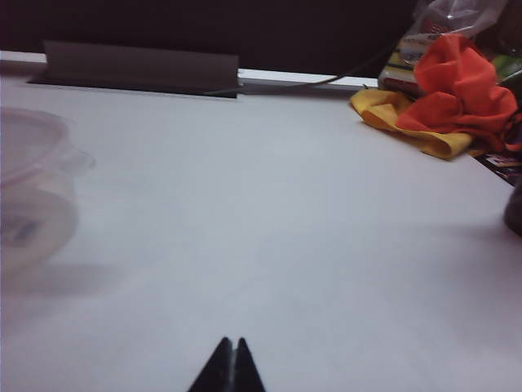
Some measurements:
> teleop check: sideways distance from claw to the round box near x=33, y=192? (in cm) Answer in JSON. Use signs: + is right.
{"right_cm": -23.7}
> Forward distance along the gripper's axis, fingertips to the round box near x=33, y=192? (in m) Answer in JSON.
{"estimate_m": 0.263}
